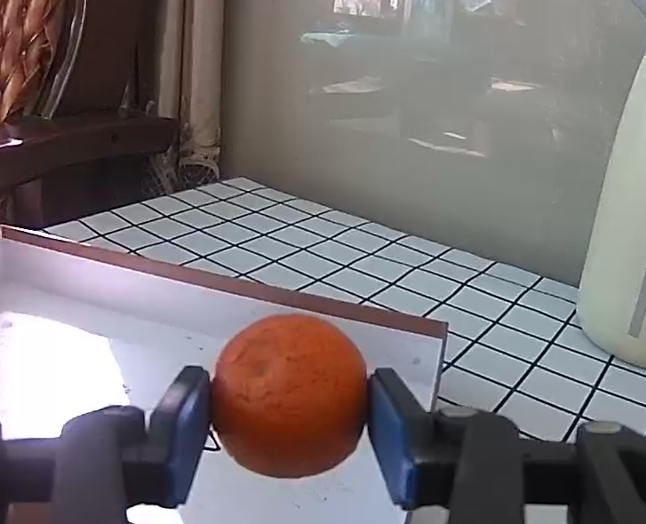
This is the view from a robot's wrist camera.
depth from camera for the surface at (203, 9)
750 millimetres
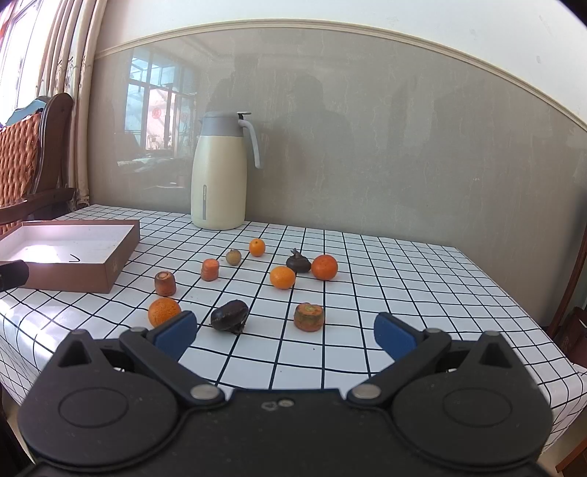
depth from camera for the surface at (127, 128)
698 millimetres
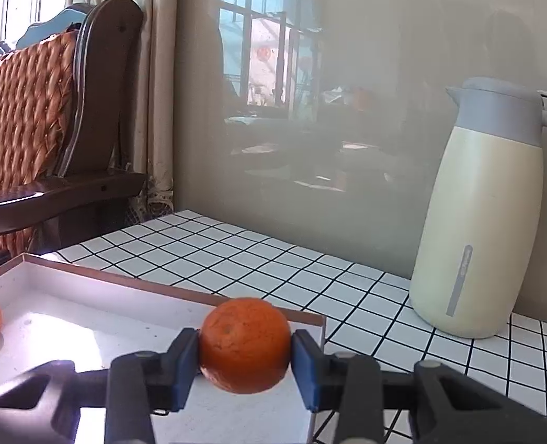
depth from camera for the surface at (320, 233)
616 millimetres
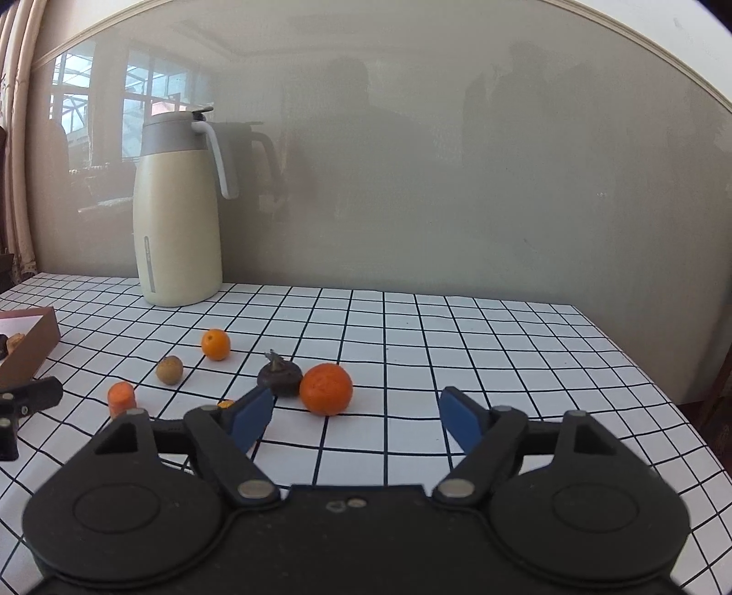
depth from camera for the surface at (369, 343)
384 millimetres
